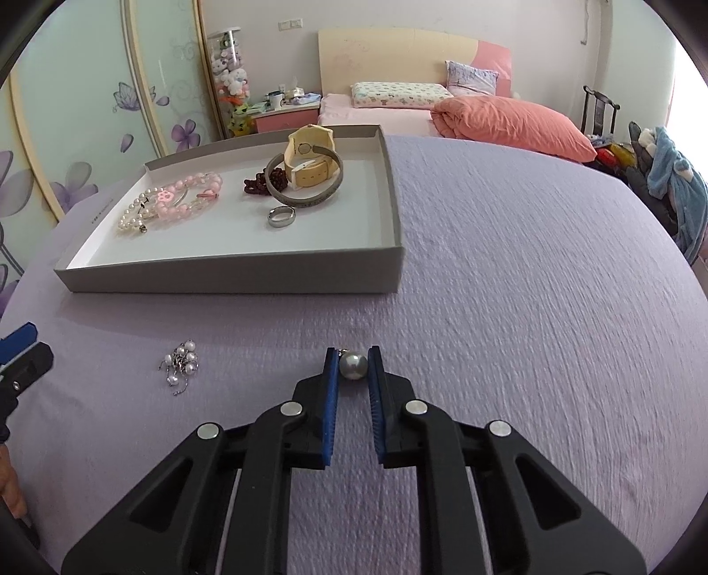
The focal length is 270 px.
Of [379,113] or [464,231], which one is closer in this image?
[464,231]

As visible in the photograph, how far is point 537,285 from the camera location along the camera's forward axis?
154 millimetres

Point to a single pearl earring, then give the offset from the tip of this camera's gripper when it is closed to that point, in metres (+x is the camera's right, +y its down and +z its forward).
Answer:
(352, 364), offset (-0.001, -0.002, -0.011)

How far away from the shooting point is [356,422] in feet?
0.362

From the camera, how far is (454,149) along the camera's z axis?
0.293 metres

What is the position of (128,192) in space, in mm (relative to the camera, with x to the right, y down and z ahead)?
(-294, -124, 250)

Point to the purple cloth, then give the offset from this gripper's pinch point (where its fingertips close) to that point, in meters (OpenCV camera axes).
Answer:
[531,288], offset (0.116, -0.036, 0.023)

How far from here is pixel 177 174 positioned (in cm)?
28.1

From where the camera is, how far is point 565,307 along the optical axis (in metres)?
0.141

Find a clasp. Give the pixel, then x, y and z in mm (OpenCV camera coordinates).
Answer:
(180, 364), at (-95, 43, 124)

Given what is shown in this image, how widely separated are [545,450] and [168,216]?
0.331 m

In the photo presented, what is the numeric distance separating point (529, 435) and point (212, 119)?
2.406 meters

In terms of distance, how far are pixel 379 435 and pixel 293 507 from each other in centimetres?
6.1

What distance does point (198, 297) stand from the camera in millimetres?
158

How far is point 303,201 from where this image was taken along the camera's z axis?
20.4 centimetres

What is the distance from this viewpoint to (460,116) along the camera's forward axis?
831 millimetres

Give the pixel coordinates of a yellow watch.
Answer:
(309, 161)

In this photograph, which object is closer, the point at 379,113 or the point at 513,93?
the point at 379,113

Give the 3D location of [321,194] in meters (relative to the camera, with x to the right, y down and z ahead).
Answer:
(-0.025, -0.073, 0.206)

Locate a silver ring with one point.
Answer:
(282, 216)

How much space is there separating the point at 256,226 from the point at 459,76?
81.51 inches

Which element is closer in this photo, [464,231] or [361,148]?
[464,231]

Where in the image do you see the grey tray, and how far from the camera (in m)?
(230, 274), 0.140 m
